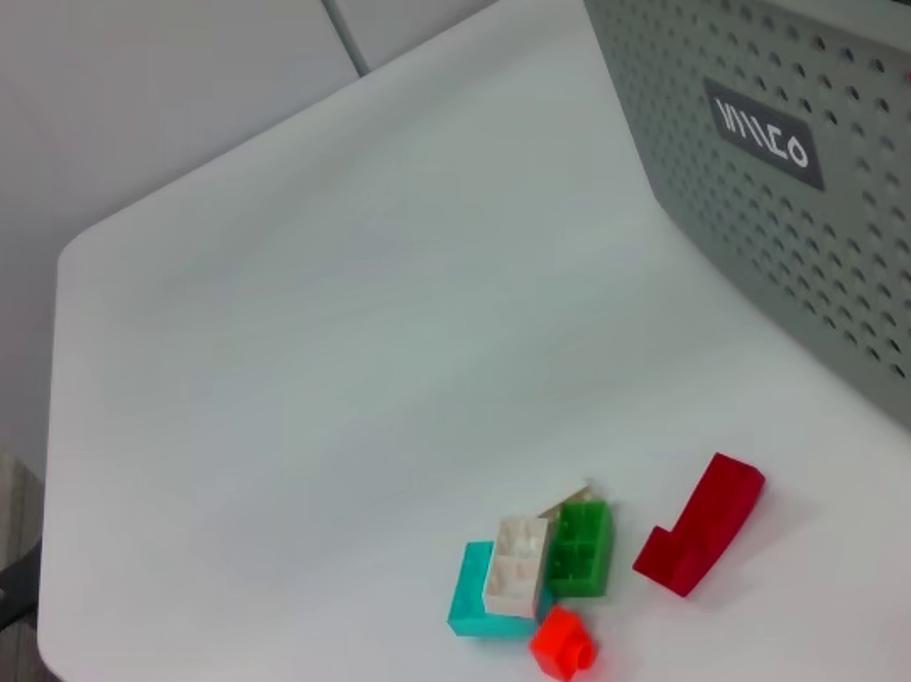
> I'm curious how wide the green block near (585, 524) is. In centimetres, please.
1.9 centimeters.
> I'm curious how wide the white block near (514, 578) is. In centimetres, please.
1.7 centimeters.
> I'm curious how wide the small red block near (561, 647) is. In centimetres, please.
1.7 centimeters.
